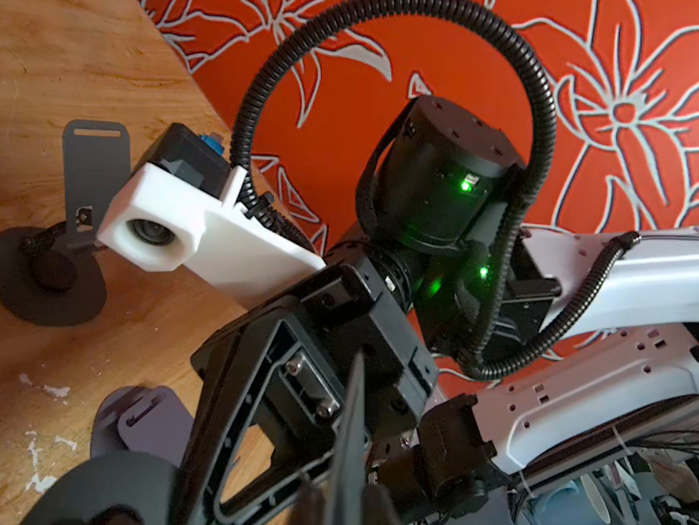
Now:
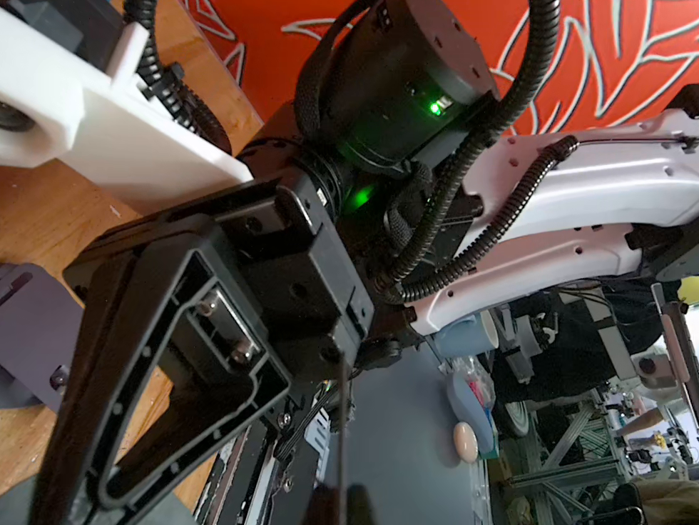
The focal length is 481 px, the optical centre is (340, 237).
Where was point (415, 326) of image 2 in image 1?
[497, 462]
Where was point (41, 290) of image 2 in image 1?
[169, 407]
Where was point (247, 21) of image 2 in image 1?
[325, 199]
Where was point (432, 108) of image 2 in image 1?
moved
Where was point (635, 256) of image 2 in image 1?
out of view
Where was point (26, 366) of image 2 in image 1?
hidden
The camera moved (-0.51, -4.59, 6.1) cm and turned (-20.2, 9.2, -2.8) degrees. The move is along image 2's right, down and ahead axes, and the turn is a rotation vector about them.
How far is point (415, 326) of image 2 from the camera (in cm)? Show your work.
Same point in image 1: (497, 462)
Lens distortion: small, but non-square pixels can throw off triangulation
Depth by eye ≈ 44.3 cm
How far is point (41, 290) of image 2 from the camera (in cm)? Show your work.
Same point in image 1: (169, 407)
Lens distortion: small, but non-square pixels can throw off triangulation
Depth by eye ≈ 29.4 cm
